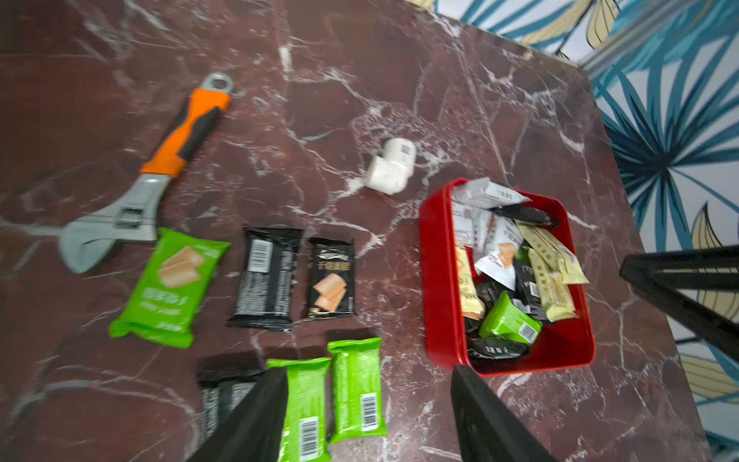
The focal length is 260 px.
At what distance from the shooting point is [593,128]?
20.78 inches

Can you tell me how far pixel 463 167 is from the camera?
0.368m

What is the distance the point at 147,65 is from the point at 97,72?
39 millimetres

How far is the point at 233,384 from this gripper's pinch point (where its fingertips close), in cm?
16.1

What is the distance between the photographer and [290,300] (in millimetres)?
236

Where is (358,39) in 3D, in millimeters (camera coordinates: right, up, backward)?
(-14, 247, -357)

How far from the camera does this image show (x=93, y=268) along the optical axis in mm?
195

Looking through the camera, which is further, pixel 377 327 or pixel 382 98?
pixel 382 98

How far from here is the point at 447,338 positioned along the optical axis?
9.73 inches

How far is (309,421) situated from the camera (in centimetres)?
21.3

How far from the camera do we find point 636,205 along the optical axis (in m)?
0.542

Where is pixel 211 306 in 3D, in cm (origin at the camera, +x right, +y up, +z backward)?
(-13.5, -6.1, -22.2)

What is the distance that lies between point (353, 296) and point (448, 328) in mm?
95

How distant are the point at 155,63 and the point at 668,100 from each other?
0.830 meters

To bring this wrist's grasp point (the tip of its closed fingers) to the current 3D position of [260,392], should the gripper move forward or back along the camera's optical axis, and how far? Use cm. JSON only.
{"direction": "back", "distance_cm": 1.7}

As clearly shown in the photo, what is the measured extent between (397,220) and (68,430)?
12.02 inches

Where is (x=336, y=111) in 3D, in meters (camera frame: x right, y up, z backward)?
(-0.039, 0.135, -0.315)

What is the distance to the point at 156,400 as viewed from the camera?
19.4 centimetres

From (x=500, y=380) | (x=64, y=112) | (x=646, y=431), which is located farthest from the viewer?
(x=646, y=431)

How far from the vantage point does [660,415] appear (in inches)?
15.25

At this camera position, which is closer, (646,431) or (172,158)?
(172,158)

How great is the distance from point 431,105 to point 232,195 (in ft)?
0.953

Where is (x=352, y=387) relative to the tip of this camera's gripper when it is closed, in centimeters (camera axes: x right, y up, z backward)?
(-1.4, -8.1, -13.6)

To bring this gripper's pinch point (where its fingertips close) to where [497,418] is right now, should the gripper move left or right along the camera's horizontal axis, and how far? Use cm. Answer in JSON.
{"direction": "right", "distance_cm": 3.3}

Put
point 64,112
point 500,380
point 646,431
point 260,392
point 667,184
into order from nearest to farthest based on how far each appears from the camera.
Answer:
1. point 260,392
2. point 64,112
3. point 500,380
4. point 646,431
5. point 667,184

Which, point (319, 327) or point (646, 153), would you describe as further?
point (646, 153)

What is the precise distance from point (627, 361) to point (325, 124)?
54.4cm
